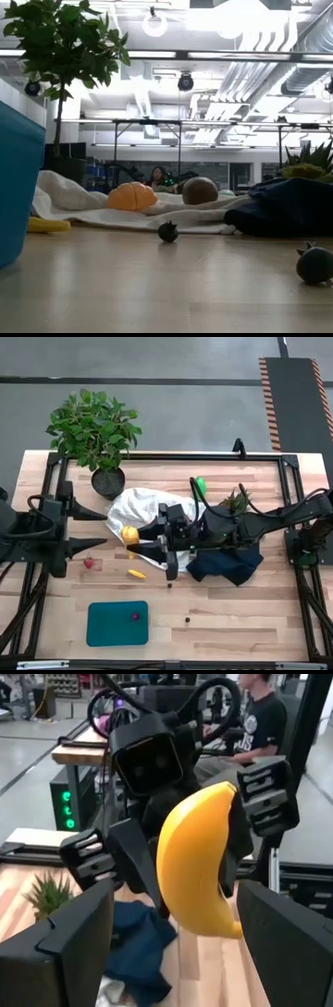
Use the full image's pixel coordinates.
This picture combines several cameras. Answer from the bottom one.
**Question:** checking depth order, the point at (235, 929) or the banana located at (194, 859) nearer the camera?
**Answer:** banana located at (194, 859)

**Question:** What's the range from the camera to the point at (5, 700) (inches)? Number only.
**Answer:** 231.6

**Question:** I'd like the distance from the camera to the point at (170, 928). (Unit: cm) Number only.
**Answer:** 65.2

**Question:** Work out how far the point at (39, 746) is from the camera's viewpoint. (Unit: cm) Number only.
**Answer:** 474.1

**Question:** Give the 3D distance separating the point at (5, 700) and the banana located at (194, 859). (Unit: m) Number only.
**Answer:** 7.181

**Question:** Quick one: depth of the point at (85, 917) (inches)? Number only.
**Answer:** 2.9

